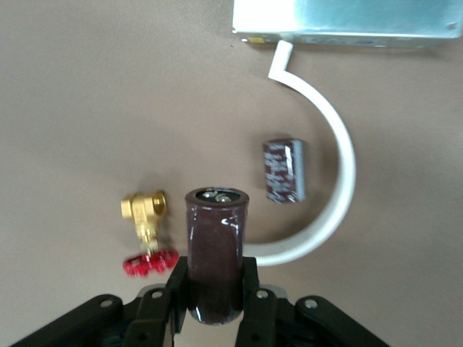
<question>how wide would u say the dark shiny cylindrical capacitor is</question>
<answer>26 mm</answer>
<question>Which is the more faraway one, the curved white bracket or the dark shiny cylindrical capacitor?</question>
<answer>the curved white bracket</answer>
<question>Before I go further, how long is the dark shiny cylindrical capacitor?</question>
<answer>66 mm</answer>
